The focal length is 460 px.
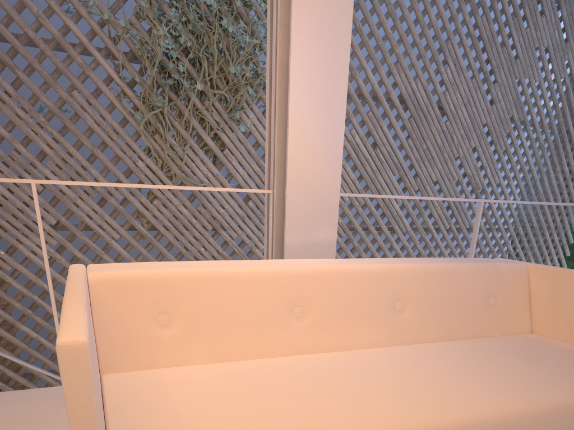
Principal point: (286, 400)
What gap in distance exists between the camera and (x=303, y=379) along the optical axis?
0.69m

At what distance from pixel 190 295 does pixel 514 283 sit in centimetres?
72

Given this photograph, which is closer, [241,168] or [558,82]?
[241,168]

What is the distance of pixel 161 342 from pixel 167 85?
2093mm

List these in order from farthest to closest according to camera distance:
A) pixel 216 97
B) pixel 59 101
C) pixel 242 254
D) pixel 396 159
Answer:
1. pixel 396 159
2. pixel 242 254
3. pixel 216 97
4. pixel 59 101

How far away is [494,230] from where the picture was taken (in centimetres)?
370

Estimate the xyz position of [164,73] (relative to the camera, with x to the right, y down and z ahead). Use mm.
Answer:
(-612, -1636, 2304)

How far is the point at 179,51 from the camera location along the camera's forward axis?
7.32 ft

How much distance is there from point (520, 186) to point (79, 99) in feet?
10.6

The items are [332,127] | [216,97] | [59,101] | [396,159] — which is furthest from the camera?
[396,159]

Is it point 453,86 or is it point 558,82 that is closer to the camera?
point 453,86

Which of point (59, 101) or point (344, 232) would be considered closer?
point (59, 101)

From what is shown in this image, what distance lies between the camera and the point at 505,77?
322 cm

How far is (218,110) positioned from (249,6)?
53 cm

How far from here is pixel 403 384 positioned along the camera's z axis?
69cm

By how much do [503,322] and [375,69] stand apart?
257 centimetres

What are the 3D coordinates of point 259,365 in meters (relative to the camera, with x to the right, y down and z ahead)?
(-0.04, -0.06, 0.76)

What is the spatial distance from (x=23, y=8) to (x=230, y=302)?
2.18 meters

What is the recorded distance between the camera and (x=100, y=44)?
3.22 metres

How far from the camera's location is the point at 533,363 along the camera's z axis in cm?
81

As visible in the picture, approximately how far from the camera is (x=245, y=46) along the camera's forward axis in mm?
2309

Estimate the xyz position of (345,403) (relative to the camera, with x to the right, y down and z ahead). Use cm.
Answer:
(8, 1, 62)

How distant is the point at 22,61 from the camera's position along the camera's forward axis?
3.10 m
